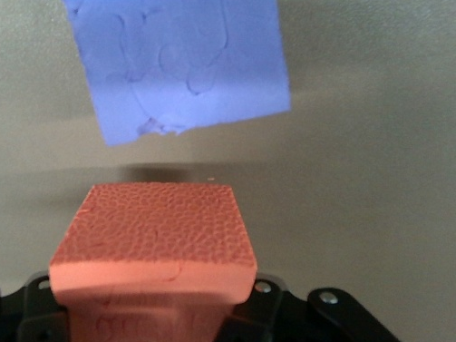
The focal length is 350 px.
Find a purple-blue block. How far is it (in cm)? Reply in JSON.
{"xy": [171, 7], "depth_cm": 10.2}
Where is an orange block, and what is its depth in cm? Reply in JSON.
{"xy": [153, 263], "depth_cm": 9.5}
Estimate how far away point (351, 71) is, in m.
0.165
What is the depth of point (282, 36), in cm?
16.1
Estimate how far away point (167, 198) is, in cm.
13.5
